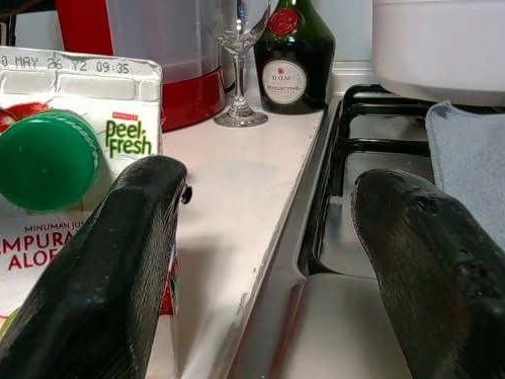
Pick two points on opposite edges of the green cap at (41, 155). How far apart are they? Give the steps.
Real size: about 2.8 cm
Edge pixels: (24, 120), (68, 208)
Apparent size = sqrt((68 - 24)^2 + (208 - 120)^2) = 98 px
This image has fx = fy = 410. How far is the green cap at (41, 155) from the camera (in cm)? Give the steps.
Distance = focal length * real size / apparent size = 410 * 2.8 / 98 = 11.7 cm
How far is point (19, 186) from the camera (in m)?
0.12
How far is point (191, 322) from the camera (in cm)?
17.6
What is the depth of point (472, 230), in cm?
6.7
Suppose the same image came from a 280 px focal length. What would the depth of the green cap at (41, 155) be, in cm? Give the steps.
Distance = focal length * real size / apparent size = 280 * 2.8 / 98 = 8.0 cm
